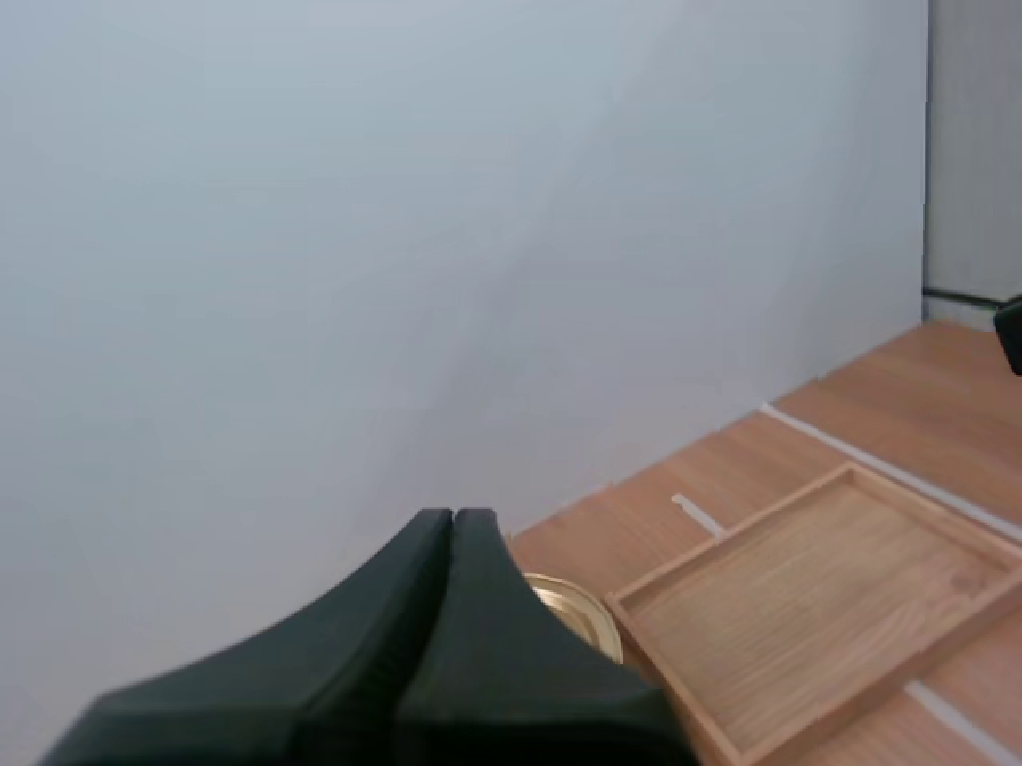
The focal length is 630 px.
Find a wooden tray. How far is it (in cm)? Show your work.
Pixel: (783, 629)
Endpoints: (767, 509), (888, 693)
Size in pixels = √((888 − 767)² + (693 − 509)²) = 220 px
Real size ≈ 16.4 cm
Distance = focal length × real size / size in pixels = 630 × 16.4 / 220 = 47.0 cm
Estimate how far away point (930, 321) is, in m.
0.757
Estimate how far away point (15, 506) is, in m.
0.431
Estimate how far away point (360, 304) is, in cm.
48.1
